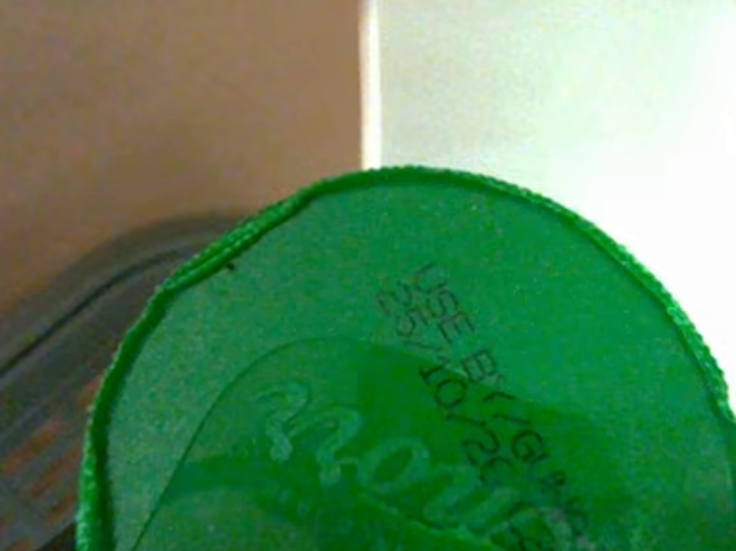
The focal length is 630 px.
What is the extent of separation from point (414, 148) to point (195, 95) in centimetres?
23.1

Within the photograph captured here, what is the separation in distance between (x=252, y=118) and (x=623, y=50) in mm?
239

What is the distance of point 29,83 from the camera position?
273 millimetres

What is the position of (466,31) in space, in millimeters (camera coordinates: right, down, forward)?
(71, -175, 437)

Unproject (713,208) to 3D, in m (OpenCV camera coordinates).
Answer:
(0.239, -0.046, 0.410)

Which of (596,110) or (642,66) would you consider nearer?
(642,66)

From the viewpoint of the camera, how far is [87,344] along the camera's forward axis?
0.867ft

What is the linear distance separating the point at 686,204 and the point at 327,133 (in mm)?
262

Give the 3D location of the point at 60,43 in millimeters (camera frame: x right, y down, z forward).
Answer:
(-133, -101, 278)

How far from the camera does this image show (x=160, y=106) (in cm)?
33.0

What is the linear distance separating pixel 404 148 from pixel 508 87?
12.1 centimetres

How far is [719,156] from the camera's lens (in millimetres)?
386

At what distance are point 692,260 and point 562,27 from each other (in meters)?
0.195

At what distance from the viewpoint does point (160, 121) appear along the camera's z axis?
1.093 ft

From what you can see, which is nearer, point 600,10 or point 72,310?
point 72,310

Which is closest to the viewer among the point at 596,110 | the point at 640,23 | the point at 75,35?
the point at 75,35

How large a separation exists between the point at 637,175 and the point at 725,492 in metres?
0.396

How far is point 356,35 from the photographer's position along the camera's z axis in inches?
17.42

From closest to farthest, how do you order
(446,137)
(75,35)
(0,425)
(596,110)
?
1. (0,425)
2. (75,35)
3. (596,110)
4. (446,137)

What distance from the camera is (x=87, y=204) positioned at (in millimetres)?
313

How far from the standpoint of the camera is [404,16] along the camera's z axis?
46.0 centimetres

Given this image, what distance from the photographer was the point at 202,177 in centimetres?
37.0

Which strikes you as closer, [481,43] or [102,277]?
[102,277]
